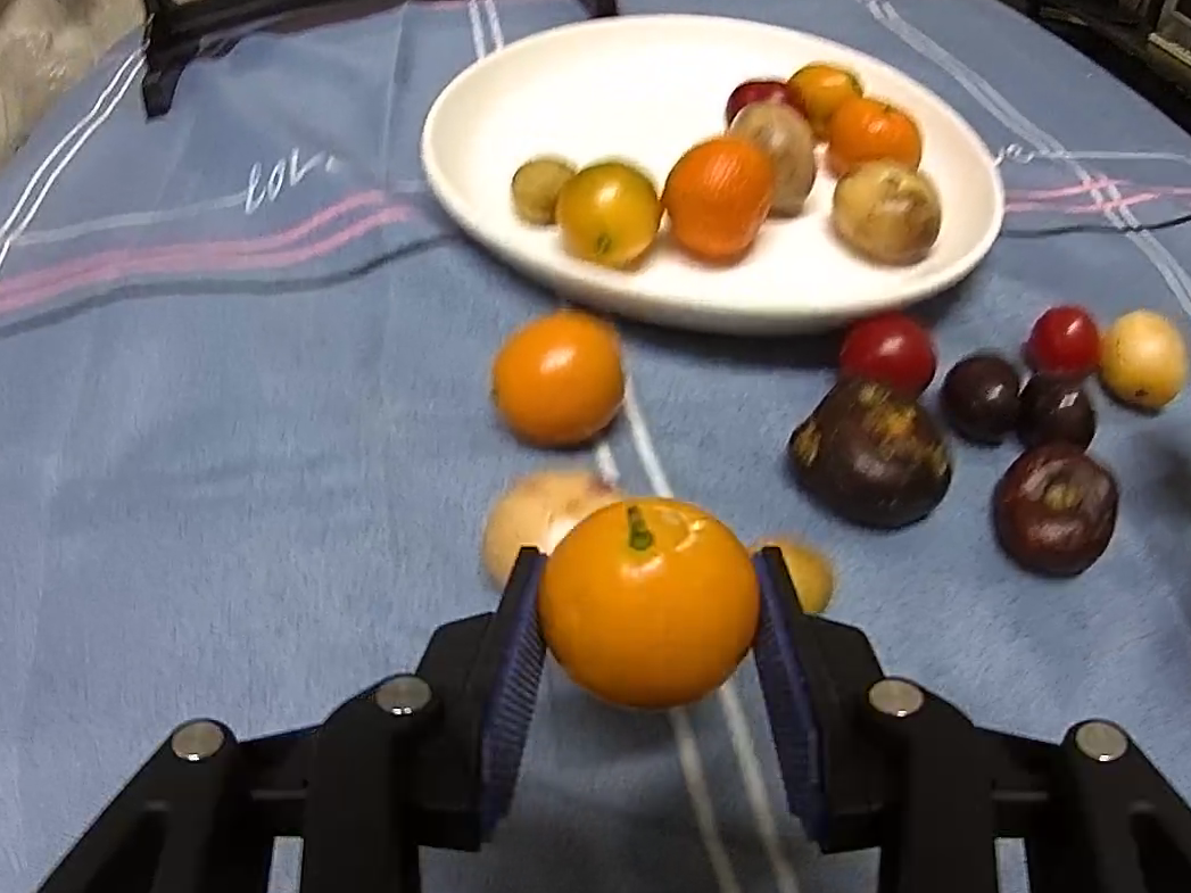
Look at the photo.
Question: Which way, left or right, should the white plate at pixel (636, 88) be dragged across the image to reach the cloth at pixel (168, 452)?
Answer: left

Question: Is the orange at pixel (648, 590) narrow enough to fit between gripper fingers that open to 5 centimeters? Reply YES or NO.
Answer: YES.

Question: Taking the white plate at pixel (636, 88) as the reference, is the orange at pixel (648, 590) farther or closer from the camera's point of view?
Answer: closer

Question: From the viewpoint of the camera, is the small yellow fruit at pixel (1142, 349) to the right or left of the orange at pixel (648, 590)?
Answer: right

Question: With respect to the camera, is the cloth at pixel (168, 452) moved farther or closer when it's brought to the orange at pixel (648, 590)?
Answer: closer

